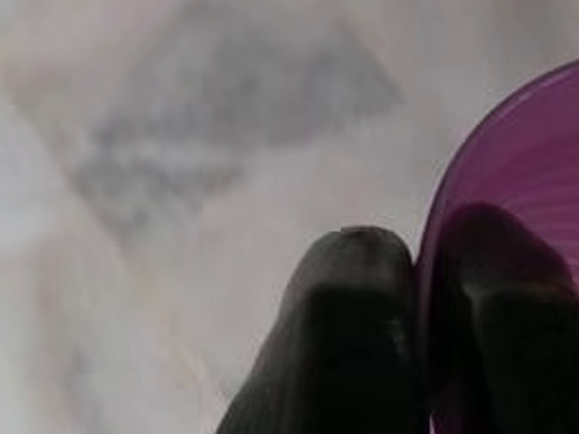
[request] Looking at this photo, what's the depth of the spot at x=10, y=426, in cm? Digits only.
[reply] 72.3
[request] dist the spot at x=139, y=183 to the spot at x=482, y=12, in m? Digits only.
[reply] 0.312
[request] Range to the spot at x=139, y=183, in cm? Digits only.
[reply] 73.3
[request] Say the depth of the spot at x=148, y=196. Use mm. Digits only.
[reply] 730
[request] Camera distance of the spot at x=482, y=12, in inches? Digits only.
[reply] 28.9
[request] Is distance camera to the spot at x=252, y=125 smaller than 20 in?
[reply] no
